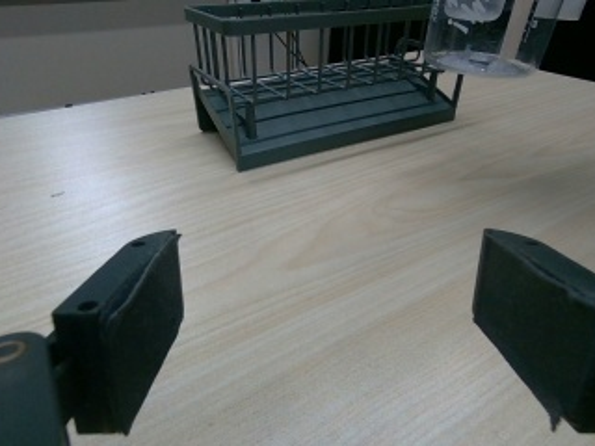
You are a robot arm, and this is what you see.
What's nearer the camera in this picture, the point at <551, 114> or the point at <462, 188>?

The point at <462, 188>.

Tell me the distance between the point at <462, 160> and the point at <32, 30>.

Around 152.0 centimetres.

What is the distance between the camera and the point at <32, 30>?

Around 131.0 centimetres.

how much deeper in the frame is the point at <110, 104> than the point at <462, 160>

Around 11.2 centimetres.

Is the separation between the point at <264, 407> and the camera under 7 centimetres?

No.

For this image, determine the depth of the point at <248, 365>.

Around 16.5 centimetres.

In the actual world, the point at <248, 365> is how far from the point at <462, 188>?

Around 20.3 centimetres.

